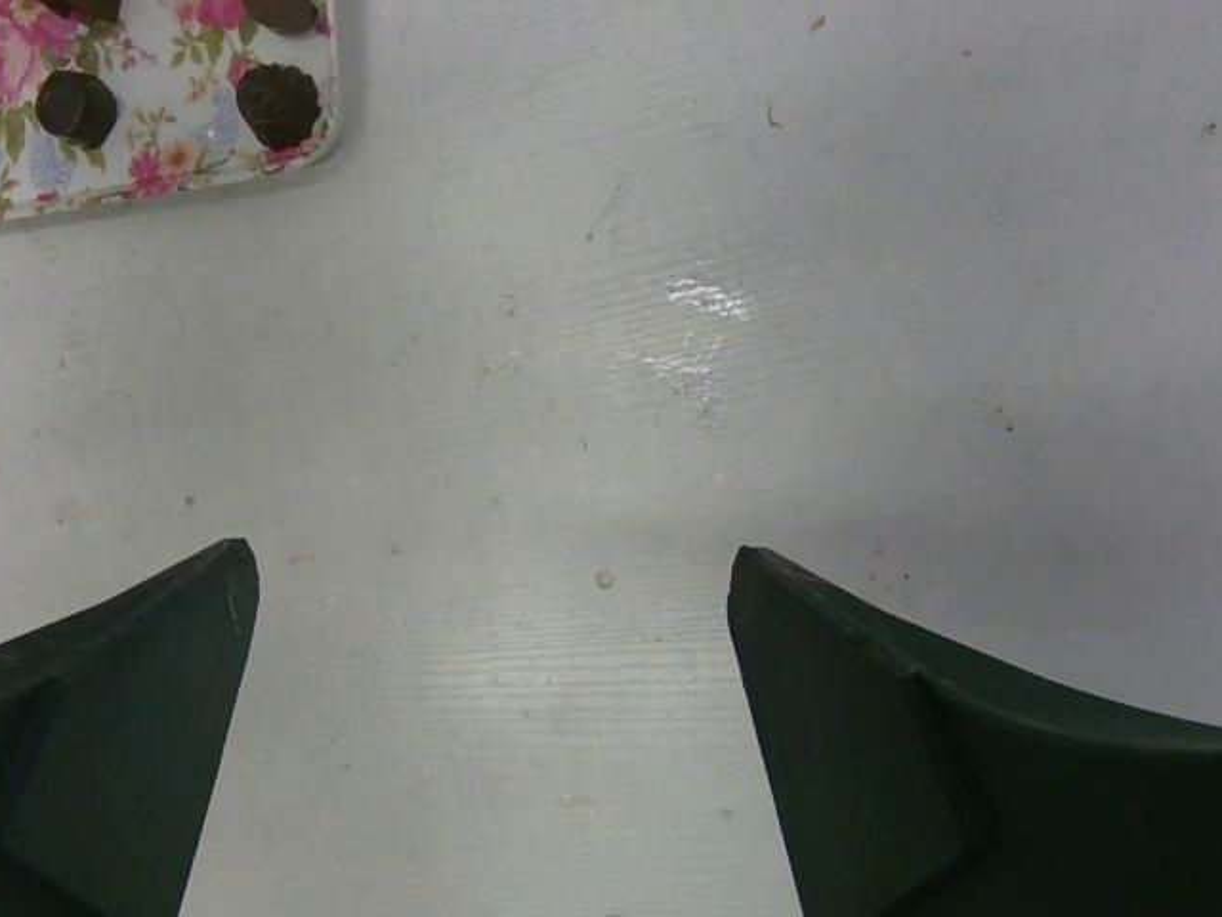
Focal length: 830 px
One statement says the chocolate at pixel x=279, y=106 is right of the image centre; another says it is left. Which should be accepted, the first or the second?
the second

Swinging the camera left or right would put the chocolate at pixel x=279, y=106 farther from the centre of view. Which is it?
right

